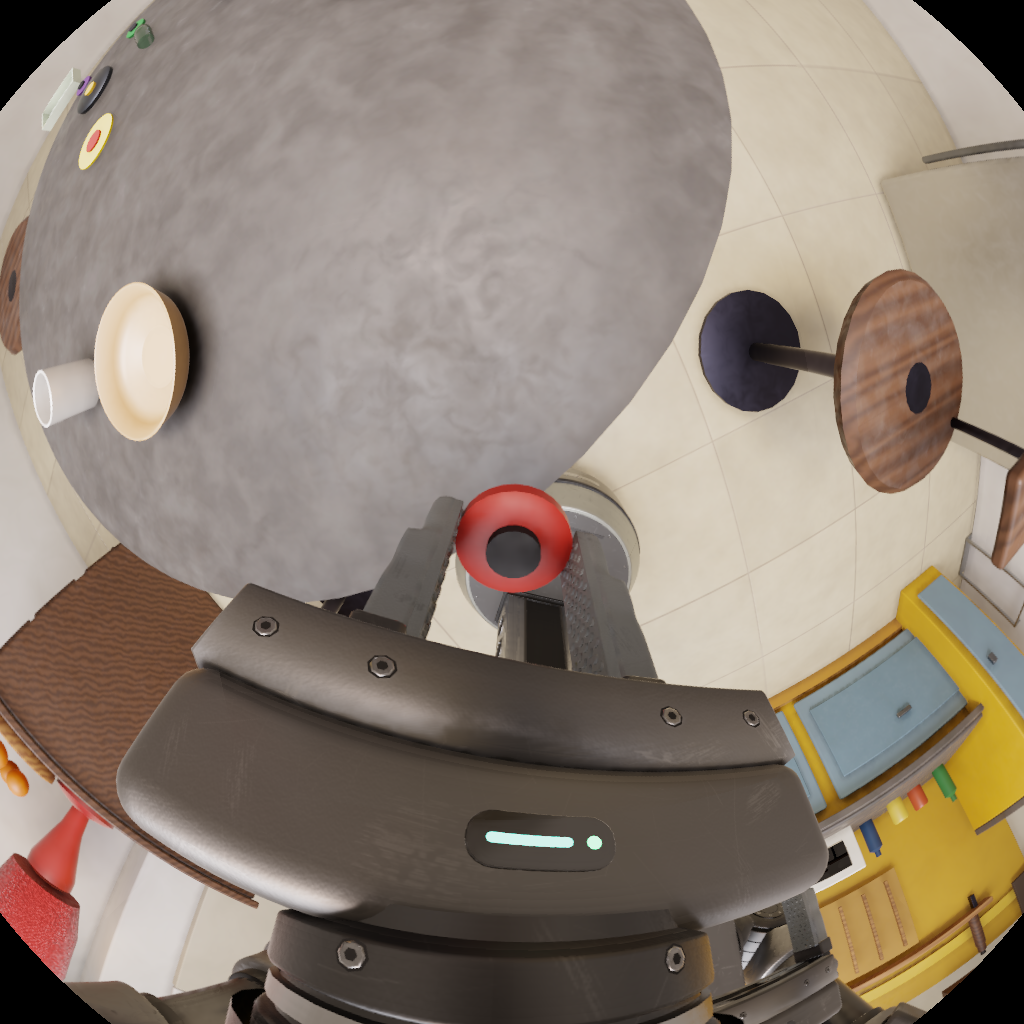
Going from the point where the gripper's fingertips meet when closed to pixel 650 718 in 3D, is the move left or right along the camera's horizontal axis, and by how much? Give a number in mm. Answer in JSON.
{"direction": "right", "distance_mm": 23}

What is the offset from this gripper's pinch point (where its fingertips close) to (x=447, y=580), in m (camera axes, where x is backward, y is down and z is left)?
(-1.259, 0.242, 0.237)

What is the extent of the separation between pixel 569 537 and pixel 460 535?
0.040 m

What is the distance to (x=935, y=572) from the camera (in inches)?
50.89

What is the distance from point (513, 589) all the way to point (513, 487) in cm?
4.2

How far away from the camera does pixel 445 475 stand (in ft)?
1.205

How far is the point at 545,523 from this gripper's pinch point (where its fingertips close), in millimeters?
18

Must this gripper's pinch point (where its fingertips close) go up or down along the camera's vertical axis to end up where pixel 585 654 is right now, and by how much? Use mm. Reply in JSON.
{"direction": "down", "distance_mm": 30}

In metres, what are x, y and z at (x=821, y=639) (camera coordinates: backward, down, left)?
(-1.548, 0.677, -1.642)

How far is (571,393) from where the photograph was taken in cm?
33.1

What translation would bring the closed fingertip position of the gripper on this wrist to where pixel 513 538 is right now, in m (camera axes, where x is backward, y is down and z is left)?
(0.016, -0.001, 0.000)

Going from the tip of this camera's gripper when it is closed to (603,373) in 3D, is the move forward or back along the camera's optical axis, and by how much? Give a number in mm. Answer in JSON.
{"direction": "forward", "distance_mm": 169}

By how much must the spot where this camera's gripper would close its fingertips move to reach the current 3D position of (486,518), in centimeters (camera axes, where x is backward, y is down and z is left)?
(1.4, -0.7, 1.0)

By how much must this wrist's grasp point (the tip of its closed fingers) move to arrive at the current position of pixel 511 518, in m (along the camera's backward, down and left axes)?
(0.014, -0.007, 0.001)

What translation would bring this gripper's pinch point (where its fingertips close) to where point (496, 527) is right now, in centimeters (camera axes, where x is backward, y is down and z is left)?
(1.2, -0.4, 0.6)

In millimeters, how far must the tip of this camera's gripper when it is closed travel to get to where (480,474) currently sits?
220

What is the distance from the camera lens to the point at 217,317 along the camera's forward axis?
295 millimetres

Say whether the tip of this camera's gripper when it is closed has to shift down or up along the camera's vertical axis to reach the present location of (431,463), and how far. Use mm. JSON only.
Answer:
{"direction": "up", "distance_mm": 55}

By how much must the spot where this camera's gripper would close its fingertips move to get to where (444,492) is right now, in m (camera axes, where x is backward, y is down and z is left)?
(-0.223, -0.029, 0.066)

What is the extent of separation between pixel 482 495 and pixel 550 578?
0.042 m
